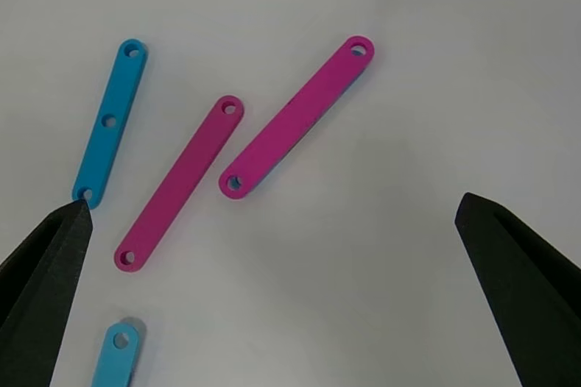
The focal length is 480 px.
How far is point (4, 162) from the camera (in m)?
0.320
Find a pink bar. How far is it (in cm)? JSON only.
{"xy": [176, 188], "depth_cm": 29.0}
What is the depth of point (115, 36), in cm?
32.8
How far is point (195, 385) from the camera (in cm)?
27.5
